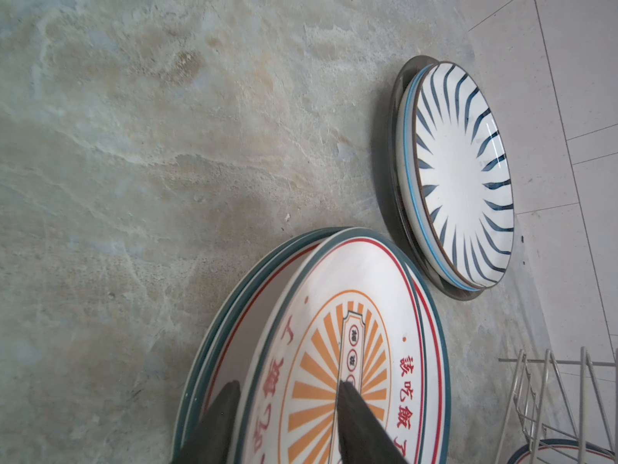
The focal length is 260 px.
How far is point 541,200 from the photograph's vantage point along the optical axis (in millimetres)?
495

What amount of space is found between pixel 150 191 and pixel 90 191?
0.022 metres

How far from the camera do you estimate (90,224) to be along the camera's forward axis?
0.100m

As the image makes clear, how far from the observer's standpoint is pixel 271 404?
11.0cm

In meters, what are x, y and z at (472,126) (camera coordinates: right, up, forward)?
(0.173, 0.105, 0.295)

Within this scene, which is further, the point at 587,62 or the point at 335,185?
the point at 587,62

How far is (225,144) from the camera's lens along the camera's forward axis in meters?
0.143

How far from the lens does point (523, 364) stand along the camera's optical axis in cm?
31.4

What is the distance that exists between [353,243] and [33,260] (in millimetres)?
140

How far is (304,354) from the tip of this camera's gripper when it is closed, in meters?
0.036

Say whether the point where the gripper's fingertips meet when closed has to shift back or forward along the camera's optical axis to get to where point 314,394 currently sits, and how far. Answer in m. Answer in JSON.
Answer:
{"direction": "forward", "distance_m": 0.039}

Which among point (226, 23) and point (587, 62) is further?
point (587, 62)

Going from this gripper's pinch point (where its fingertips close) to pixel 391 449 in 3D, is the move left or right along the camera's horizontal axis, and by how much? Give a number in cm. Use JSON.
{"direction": "right", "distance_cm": 2.7}

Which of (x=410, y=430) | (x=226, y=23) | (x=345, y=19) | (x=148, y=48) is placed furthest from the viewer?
(x=345, y=19)

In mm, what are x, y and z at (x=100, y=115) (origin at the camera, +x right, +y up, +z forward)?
(-91, 47, 108)

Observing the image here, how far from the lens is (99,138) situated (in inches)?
4.18

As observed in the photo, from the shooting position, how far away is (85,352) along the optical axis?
0.093 m

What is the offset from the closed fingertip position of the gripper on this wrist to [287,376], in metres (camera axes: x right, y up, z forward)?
(-0.003, -0.009, 0.026)

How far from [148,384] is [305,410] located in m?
0.073

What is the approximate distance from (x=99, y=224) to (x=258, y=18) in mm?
152

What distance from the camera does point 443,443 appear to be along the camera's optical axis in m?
0.191

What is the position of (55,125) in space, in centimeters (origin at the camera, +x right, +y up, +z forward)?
(-10.1, 4.0, 9.8)

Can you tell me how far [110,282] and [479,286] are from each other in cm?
27.2

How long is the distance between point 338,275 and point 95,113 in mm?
135

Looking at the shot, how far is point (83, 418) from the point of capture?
0.089m

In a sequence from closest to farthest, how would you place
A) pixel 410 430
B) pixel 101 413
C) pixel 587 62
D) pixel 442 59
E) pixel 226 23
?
pixel 101 413
pixel 226 23
pixel 410 430
pixel 442 59
pixel 587 62

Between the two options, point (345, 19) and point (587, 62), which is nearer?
point (345, 19)
